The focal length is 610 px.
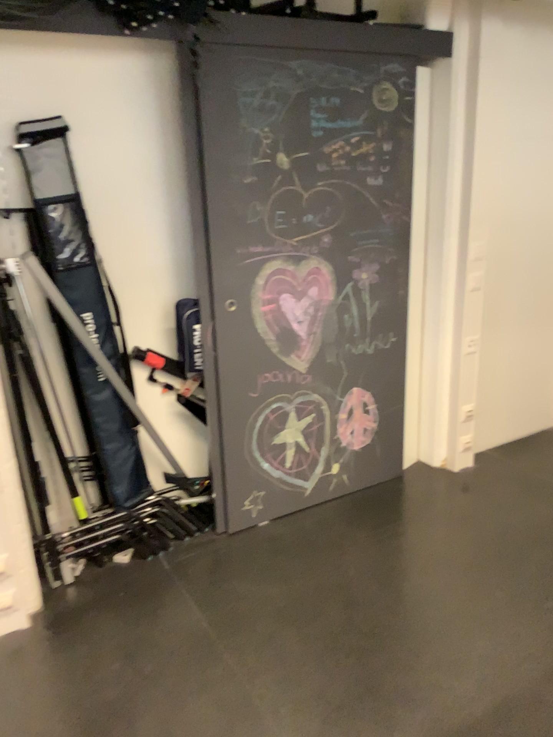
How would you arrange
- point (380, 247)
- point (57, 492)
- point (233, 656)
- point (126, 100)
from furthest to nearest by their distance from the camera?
point (380, 247) → point (57, 492) → point (126, 100) → point (233, 656)

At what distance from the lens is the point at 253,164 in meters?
2.39

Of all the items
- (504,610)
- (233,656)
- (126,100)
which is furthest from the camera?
(126,100)

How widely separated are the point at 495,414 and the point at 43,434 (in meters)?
2.42

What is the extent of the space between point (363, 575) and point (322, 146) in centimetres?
176

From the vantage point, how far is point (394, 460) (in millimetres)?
3219

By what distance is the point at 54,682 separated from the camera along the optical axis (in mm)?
1979

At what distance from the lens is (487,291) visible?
319 centimetres

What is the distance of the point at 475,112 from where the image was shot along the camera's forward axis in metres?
2.78

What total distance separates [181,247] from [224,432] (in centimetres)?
81

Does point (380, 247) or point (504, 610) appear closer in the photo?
point (504, 610)

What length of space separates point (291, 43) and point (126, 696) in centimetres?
236

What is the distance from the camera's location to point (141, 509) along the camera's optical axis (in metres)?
2.67

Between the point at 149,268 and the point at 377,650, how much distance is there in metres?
1.72

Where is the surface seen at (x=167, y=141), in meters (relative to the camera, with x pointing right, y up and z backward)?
(-0.44, 0.89, -2.46)

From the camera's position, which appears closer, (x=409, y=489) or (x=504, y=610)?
(x=504, y=610)

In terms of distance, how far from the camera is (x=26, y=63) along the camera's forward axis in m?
2.17

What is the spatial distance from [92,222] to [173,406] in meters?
0.88

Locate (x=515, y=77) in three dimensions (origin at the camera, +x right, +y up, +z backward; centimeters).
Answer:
(115, 136, -291)

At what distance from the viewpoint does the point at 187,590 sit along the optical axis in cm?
240

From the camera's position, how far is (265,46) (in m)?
2.26

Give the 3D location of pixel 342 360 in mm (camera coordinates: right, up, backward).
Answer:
(316, 3, -2846)
